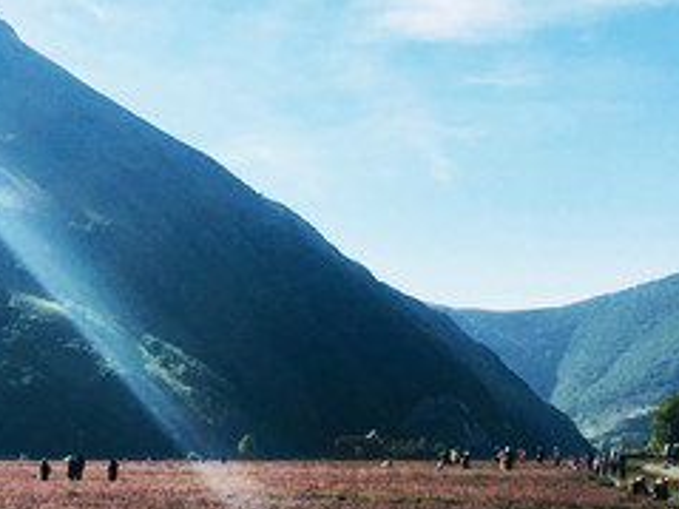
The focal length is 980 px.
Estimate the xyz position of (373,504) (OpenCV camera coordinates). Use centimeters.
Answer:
(95, 743, 2884)

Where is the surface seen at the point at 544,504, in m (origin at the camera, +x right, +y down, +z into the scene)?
(6.17, 7.78, 30.86)

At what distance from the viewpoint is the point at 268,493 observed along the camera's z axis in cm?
3406

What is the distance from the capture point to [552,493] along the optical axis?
35.1 m

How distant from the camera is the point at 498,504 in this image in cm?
3059

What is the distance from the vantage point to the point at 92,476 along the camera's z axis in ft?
145

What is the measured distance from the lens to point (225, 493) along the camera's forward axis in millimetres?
33382

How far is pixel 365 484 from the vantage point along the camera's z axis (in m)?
39.2

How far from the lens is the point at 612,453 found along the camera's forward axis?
60.4 m

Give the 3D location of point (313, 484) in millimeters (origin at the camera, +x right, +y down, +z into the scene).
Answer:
(-1088, 9347, 39123)

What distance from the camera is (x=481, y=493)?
34.4 metres

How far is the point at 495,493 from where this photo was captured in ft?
113
